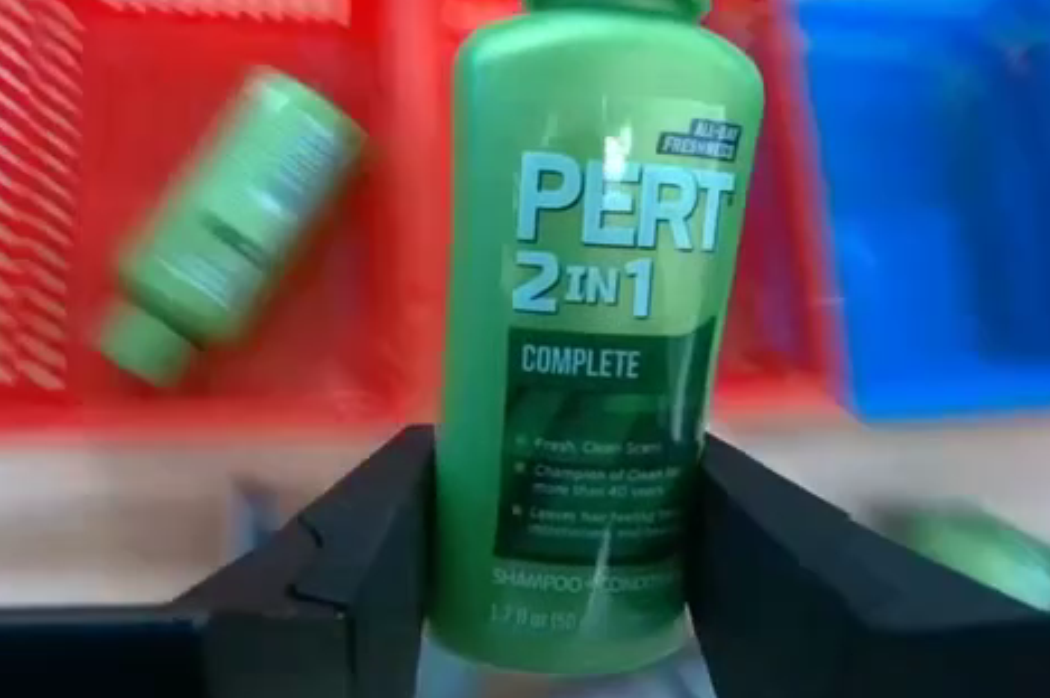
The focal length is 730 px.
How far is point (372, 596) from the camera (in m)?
0.065
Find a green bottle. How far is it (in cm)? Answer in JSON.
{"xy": [607, 92], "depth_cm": 7.3}
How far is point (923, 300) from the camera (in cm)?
27.0
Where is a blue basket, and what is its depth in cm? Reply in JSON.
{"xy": [997, 294], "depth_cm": 26.4}
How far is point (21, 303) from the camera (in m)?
0.193
